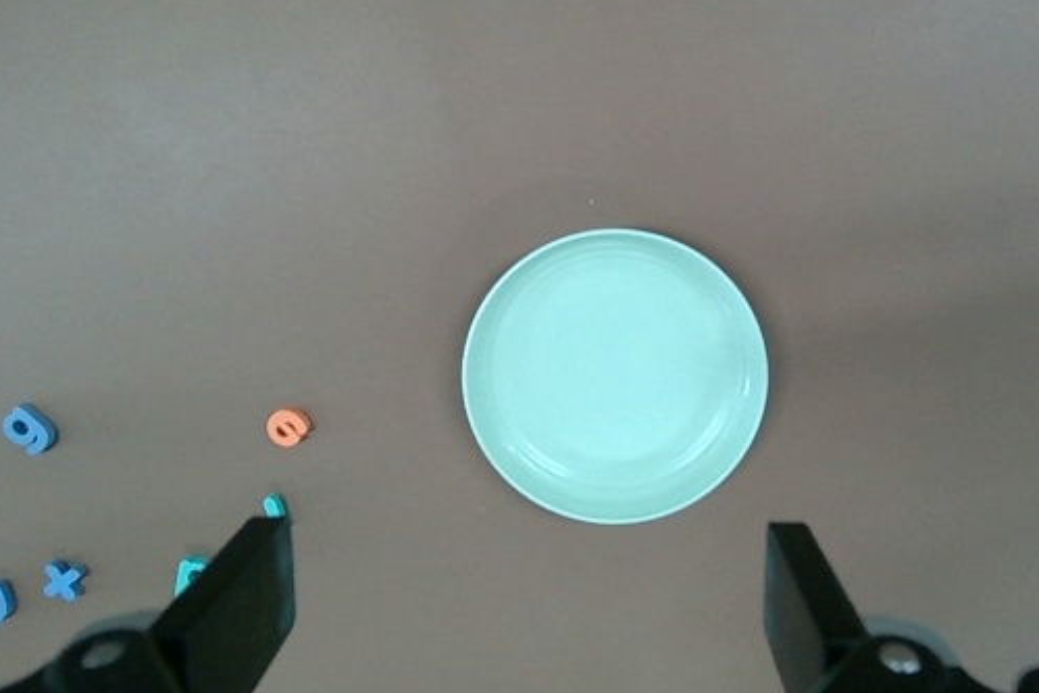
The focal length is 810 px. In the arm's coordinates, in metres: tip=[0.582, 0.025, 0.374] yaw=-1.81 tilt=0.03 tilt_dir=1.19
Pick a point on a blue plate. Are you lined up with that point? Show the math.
Blue plate: pixel (615, 373)
Going straight down, the gripper lands at: (583, 273)
Gap right in the image ~ 0.021 m
Gap up in the image ~ -0.069 m
Image right, in the arm's axes = (cos(yaw), sin(yaw)) = (cos(-1.81), sin(-1.81)) = (-0.237, -0.972)
Image up, in the arm's axes = (-sin(yaw), cos(yaw)) = (0.972, -0.237)
Move = gap right * image right + gap up * image up = 0.021 * (-0.237, -0.972) + (-0.069) * (0.972, -0.237) = (-0.072, -0.004) m
Goal = tip + move = (0.582, 0.025) + (-0.072, -0.004) = (0.510, 0.021) m
Distance to move = sqrt((-0.072)**2 + (-0.004)**2) = 0.072 m
Lined up (within 0.02 m)? 0.072 >= 0.02, so no
